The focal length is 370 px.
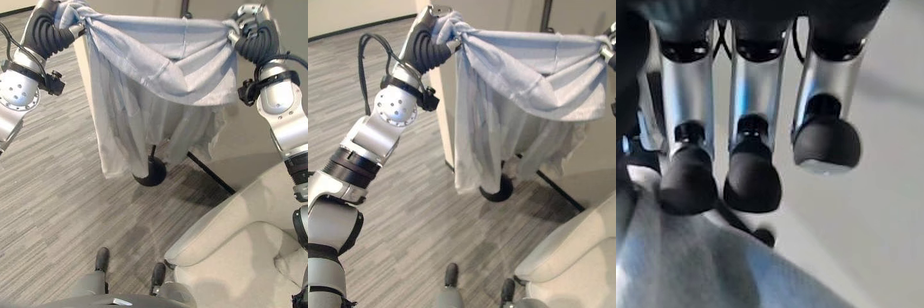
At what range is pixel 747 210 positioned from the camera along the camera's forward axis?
0.421 feet

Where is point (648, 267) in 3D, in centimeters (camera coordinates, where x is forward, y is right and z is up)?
(9.5, -3.3, -3.1)

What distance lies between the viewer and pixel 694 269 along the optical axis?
103 mm

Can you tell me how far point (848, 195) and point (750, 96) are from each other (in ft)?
1.406

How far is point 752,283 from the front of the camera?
0.350 feet

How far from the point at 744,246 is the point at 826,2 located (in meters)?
0.070

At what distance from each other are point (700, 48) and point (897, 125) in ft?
1.160

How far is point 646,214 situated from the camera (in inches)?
4.23

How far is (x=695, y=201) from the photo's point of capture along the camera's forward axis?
11.4 cm

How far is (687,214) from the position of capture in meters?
0.114

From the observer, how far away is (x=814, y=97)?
127 mm

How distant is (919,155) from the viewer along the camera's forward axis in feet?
1.410

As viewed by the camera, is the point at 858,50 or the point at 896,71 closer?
the point at 858,50

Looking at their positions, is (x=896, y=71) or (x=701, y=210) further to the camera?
(x=896, y=71)

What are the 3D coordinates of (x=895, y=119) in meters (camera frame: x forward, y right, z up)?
(0.439, 0.134, 0.035)

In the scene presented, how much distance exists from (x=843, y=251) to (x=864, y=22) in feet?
1.749

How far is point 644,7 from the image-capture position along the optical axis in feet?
0.229

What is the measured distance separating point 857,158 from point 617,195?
0.244 ft

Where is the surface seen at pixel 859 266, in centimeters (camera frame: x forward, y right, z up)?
(56.9, 13.5, -17.1)

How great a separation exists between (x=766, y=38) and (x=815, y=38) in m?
0.016
